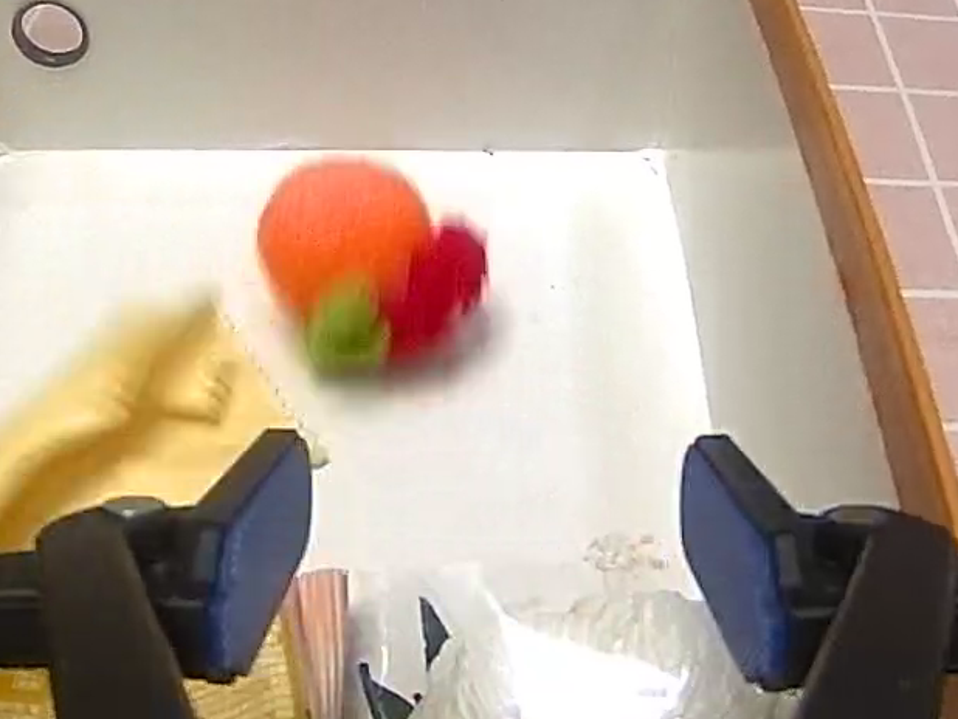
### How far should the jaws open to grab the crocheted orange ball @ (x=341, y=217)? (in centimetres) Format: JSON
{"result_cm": 4.1}

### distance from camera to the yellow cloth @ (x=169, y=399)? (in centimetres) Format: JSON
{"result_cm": 25.8}

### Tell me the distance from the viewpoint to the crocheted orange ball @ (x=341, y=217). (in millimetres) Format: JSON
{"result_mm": 263}

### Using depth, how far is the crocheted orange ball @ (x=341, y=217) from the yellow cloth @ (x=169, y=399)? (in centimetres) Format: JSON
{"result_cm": 5.8}

